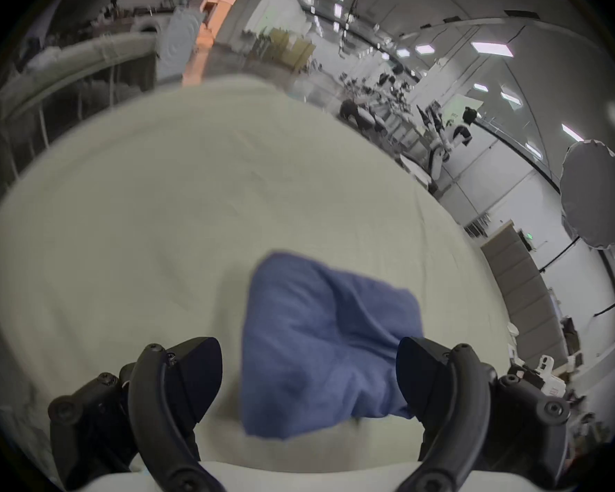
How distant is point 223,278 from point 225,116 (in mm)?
395

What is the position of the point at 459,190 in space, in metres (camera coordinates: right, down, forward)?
(2.658, -0.985, 2.692)

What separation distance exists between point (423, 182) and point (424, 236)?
3.324ft

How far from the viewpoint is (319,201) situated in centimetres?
34.3

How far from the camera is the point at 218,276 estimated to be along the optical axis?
18.8 centimetres

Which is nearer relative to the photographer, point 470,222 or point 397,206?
point 397,206

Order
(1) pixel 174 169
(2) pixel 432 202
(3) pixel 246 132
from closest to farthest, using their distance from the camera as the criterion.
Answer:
(1) pixel 174 169, (3) pixel 246 132, (2) pixel 432 202

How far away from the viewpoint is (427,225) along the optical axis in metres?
0.61

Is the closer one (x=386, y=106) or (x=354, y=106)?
(x=354, y=106)

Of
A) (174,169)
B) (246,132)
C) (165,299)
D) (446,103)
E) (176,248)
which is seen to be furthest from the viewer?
(446,103)

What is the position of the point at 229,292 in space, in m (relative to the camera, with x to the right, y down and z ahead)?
(-0.079, 0.047, 0.185)

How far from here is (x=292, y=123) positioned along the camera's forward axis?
20.40 inches

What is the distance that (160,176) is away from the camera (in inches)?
8.12

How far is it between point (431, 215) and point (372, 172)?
0.37m

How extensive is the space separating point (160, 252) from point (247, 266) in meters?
0.10

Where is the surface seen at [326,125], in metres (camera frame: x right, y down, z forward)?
(0.072, -0.474, 0.680)

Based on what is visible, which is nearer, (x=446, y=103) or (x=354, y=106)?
(x=354, y=106)

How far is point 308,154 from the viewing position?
0.44m

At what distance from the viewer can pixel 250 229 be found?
0.781 feet

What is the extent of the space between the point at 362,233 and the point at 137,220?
1.127ft

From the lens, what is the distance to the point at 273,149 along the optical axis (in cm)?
37.4

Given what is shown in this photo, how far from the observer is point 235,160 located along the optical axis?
29.8 centimetres

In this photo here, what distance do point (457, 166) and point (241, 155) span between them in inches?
161.63
